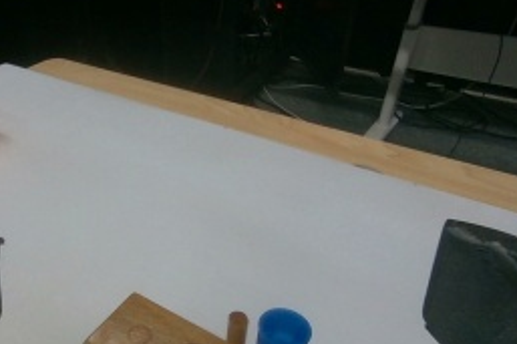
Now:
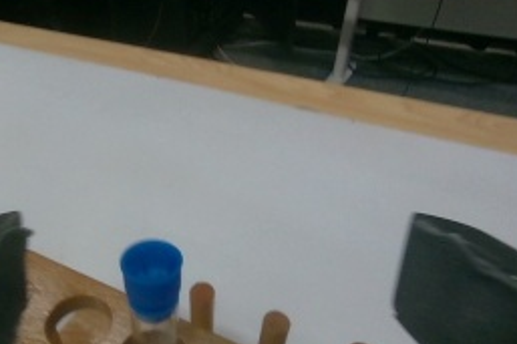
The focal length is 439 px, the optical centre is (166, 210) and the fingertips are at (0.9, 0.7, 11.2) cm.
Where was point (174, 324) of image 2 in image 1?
out of view
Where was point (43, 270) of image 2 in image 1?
[156, 317]
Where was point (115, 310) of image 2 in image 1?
out of view
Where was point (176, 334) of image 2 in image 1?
out of view
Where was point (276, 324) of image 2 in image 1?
out of view
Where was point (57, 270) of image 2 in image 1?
[171, 318]
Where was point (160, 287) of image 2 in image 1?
out of view
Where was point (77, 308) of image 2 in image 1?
out of view
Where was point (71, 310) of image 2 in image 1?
out of view
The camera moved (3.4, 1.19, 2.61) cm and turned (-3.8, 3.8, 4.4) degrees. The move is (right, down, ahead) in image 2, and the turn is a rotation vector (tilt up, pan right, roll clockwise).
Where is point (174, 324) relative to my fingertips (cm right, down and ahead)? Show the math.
Same point in image 1: out of view, so can't triangulate
Depth ≈ 12.6 cm
Right of the camera = (x − centre x) × depth ÷ focal length = (174 − 166) × 12.6 ÷ 439 = 0.2 cm
Down from the camera = (y − centre y) × depth ÷ focal length = (324 − 210) × 12.6 ÷ 439 = 3.3 cm
From the fingertips = (right, down, depth) − fingertips = (0.2, 3.3, 12.6) − (0.9, 0.7, 11.2) = (-0.7, 2.6, 1.4) cm
Is that point where the fingertips would close? no
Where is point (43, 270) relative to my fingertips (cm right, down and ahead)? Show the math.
Same point in image 1: (156, 317)
Lens distortion: small
Corrected for the turn = (156, 317) rotated by (3.8, -3.8, -4.4) degrees = (134, 288)
Disparity in x = 134 − 43 = 91 px
Pixels from centre = 134 − 166 = -32 px
Depth = (focal length × move right − pixels from centre × move ahead) ÷ disparity = (439 × 3.4 − (-32) × 2.61) ÷ 91 = (1492.6 − (-83.52)) ÷ 91 = 1576.12 ÷ 91 = 17.3 cm
Right of the camera = (x − centre x) × depth ÷ focal length = (43 − 166) × 17.3 ÷ 439 = -4.8 cm
Down from the camera = (y − centre y) × depth ÷ focal length = (270 − 210) × 17.3 ÷ 439 = 2.4 cm
From the fingertips = (right, down, depth) − fingertips = (-4.8, 2.4, 17.3) − (0.9, 0.7, 11.2) = (-5.7, 1.7, 6.1) cm
Is that point where the fingertips would close? no
